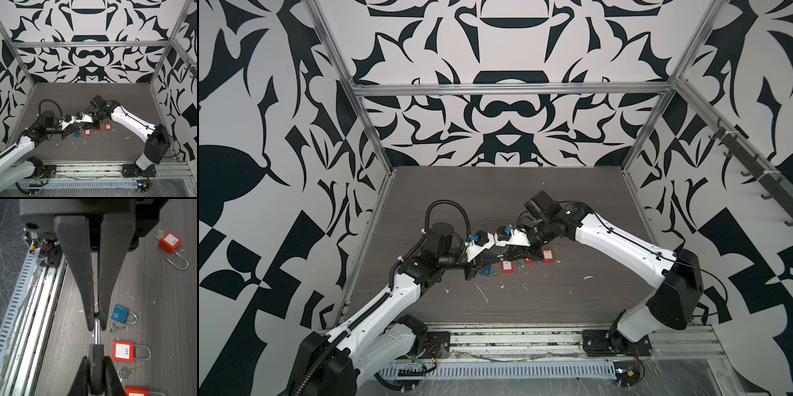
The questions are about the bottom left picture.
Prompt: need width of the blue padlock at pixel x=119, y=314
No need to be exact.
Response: ~4 cm

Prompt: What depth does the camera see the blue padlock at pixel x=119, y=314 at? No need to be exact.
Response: ~28 cm

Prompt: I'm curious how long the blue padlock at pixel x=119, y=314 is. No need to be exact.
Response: ~6 cm

